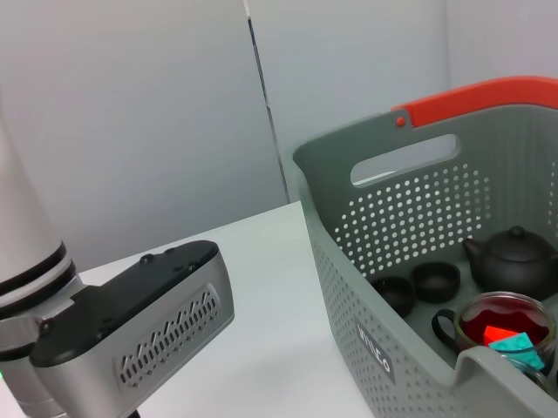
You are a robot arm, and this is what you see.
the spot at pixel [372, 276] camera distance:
54 cm
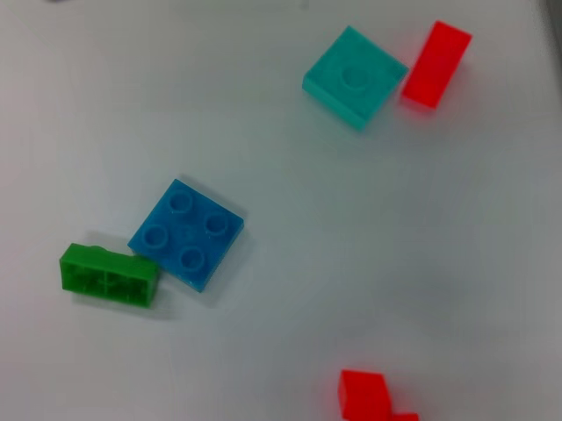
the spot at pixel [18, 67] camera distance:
22 cm
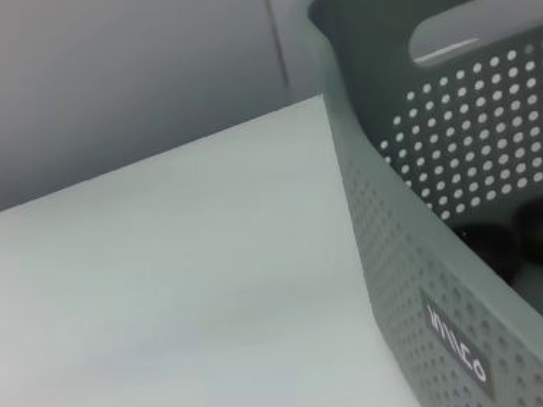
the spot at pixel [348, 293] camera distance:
53 cm
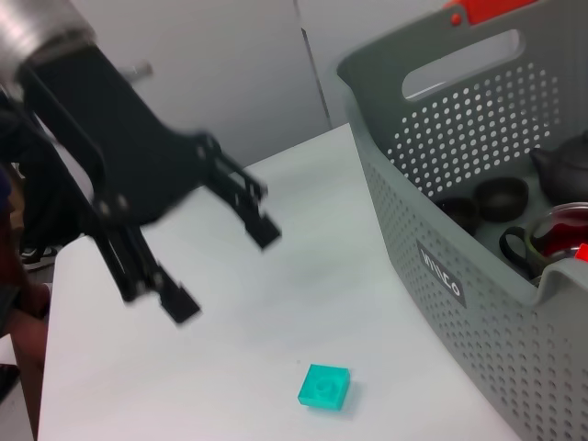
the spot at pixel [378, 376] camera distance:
42 cm
